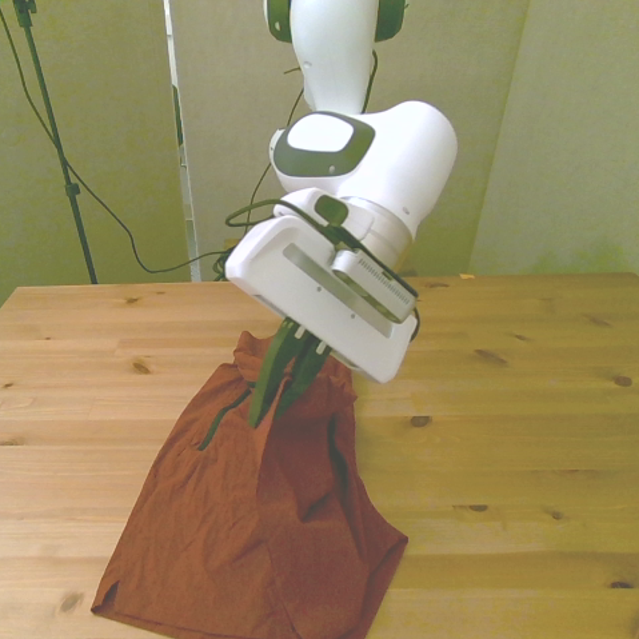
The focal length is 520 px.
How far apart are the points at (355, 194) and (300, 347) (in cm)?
15.3
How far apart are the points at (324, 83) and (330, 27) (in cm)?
6.4
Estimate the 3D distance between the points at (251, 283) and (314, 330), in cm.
7.7
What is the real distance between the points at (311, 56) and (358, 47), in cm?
5.7
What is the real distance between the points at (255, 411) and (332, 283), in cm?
13.9
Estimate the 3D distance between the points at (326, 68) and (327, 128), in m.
0.181
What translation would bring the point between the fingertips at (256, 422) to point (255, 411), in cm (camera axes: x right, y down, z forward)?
-0.1, -1.1, -0.8
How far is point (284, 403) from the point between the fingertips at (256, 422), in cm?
3.1
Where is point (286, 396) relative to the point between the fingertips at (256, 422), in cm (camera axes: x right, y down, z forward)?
2.7, -2.4, -0.2
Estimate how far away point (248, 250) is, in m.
0.450
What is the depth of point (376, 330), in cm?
50.9
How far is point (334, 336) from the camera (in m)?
0.490
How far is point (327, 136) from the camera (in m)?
0.513
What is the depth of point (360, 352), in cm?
50.2
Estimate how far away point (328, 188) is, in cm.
52.1
